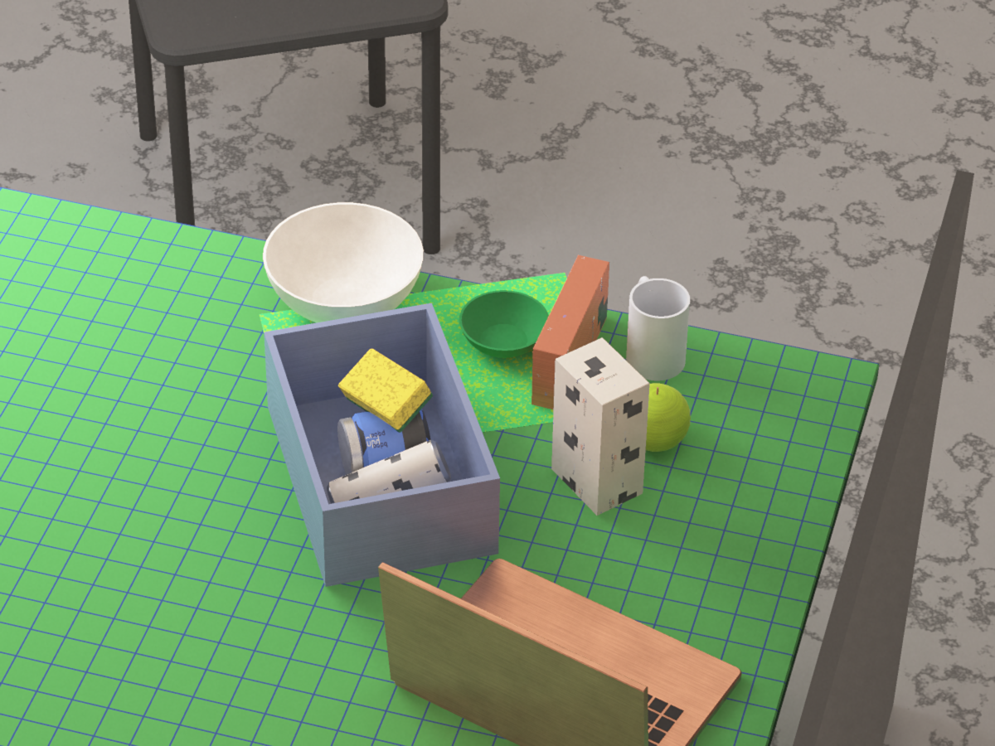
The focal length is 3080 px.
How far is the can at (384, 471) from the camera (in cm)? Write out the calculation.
True span ≈ 13.5 cm
Edges: (330, 481), (445, 460)
Apparent span = sqrt((445 - 330)^2 + (481 - 460)^2) = 117 px
Distance = focal length * true span / apparent span = 3080 * 13.5 / 117 = 355.4 cm
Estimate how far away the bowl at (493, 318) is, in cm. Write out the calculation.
True span ≈ 9.5 cm
Edges: (465, 304), (536, 339)
Apparent span = sqrt((536 - 465)^2 + (339 - 304)^2) = 79 px
Distance = focal length * true span / apparent span = 3080 * 9.5 / 79 = 370.4 cm
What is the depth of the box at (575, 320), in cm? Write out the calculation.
True span ≈ 19.9 cm
Edges: (535, 404), (604, 261)
Apparent span = sqrt((604 - 535)^2 + (404 - 261)^2) = 159 px
Distance = focal length * true span / apparent span = 3080 * 19.9 / 159 = 385.5 cm
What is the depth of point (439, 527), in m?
3.413
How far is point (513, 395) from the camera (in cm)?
365.9
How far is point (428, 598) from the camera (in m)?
3.161
